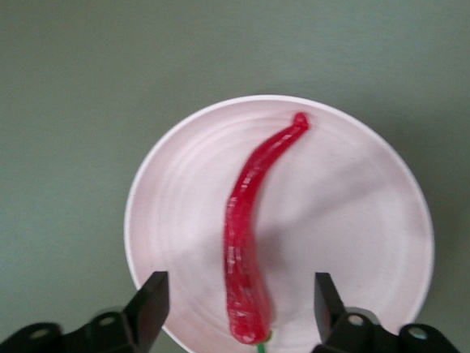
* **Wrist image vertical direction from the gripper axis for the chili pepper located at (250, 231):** Up.
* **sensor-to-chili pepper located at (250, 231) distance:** 0.219 metres.
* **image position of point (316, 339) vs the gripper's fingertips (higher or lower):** Lower.
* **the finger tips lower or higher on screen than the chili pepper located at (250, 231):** Lower.
